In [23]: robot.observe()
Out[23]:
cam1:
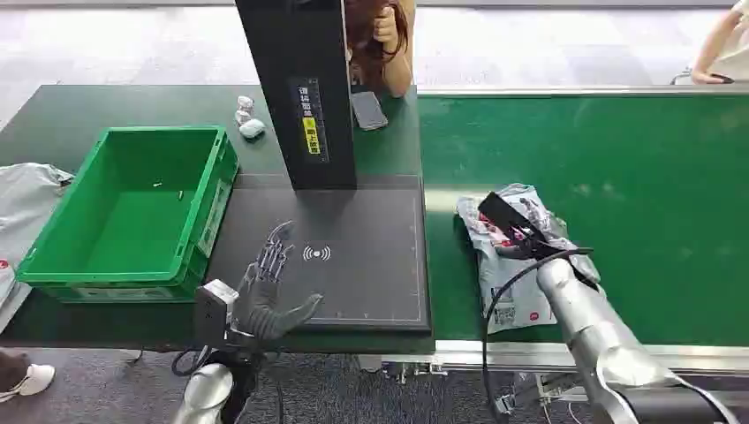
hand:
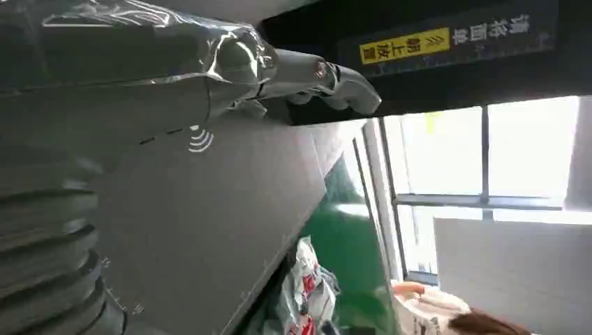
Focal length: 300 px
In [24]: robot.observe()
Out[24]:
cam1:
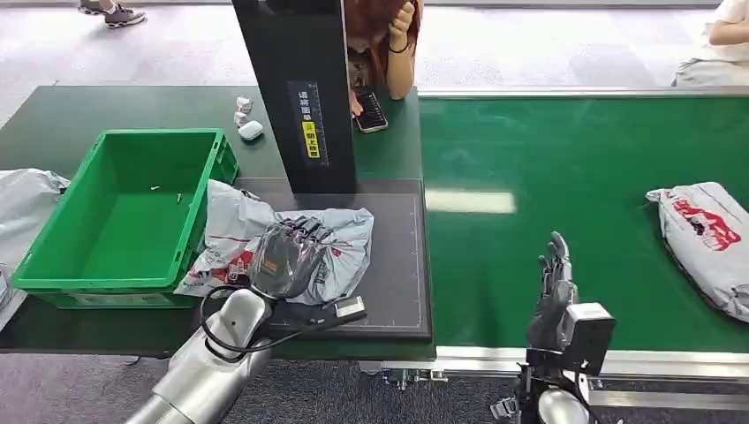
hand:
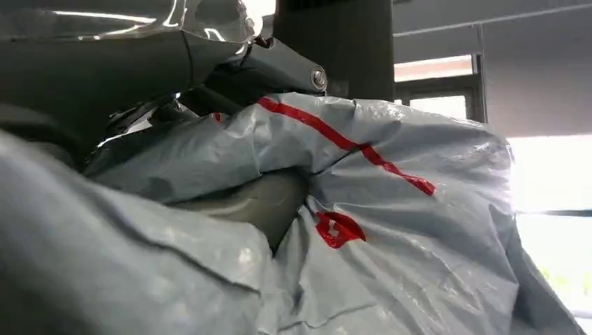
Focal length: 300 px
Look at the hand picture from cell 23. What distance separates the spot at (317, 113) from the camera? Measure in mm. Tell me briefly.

From the lens, the spot at (317, 113) is about 409 mm away.

